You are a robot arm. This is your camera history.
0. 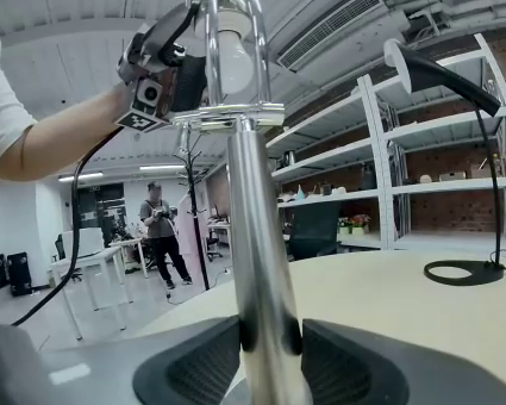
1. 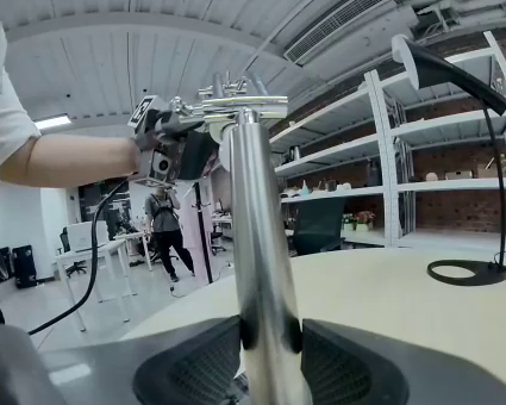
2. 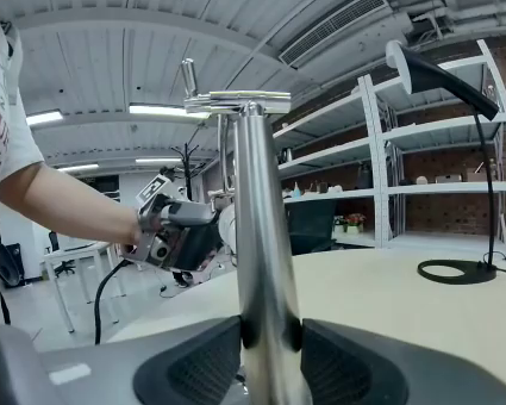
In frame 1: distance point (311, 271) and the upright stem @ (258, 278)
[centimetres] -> 40.4 centimetres
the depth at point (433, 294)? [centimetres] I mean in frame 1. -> 20.5 centimetres
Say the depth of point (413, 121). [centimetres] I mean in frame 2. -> 128.1 centimetres
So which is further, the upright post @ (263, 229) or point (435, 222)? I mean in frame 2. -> point (435, 222)
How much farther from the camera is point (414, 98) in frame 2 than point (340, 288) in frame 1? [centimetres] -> 77.5 centimetres
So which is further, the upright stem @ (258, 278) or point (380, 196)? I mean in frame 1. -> point (380, 196)
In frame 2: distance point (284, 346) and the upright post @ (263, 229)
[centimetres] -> 7.2 centimetres
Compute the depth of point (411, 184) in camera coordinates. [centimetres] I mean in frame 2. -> 100.7 centimetres
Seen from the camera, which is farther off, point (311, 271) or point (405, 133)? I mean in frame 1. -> point (405, 133)
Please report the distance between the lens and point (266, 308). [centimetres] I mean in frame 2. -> 9.1 centimetres
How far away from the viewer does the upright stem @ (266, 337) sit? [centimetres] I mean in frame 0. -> 7.2 centimetres
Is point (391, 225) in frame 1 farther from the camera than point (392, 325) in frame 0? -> yes
